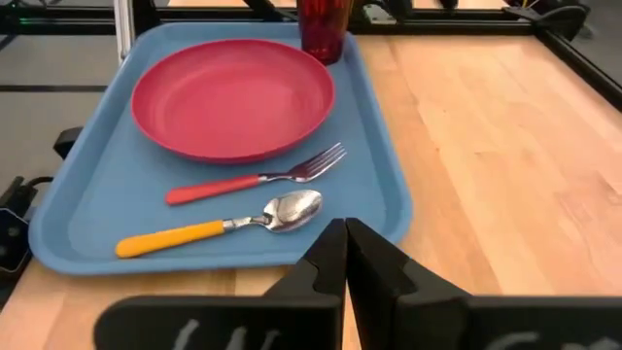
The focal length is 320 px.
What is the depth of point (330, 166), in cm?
35.7
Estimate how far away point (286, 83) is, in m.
0.443
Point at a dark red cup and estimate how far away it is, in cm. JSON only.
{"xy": [323, 30], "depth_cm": 45.5}
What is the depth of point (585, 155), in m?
0.389
